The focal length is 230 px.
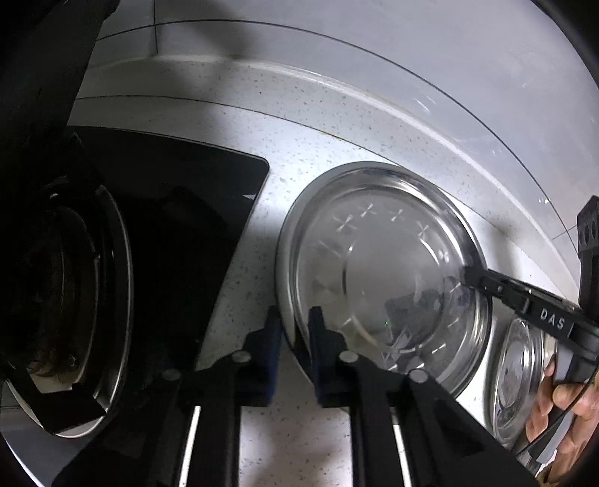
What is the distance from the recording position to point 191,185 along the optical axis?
0.135 m

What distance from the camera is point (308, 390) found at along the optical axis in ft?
0.360

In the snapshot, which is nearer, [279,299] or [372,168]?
[279,299]

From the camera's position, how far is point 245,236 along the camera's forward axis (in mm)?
135

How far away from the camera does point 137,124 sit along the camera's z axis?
0.151 meters

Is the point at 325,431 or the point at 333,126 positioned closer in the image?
the point at 325,431

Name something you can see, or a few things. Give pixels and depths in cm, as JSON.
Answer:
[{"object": "glossy black hob", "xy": [169, 224], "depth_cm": 12.3}, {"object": "speckled white counter", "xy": [299, 142], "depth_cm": 17.0}]

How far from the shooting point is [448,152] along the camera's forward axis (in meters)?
0.149

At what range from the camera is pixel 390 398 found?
0.205 feet

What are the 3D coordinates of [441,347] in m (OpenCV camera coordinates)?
(0.105, 0.070, 0.133)

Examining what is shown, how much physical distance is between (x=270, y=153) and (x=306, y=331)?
0.126 m

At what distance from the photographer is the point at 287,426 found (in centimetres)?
9.9

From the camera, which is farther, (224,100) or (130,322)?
(224,100)

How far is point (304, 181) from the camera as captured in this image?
0.157 metres

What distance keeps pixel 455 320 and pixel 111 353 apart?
0.230 meters

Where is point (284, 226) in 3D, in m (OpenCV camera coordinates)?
(-0.007, -0.014, 0.129)

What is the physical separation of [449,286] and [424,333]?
46 millimetres

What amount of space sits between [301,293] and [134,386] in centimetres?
11.2
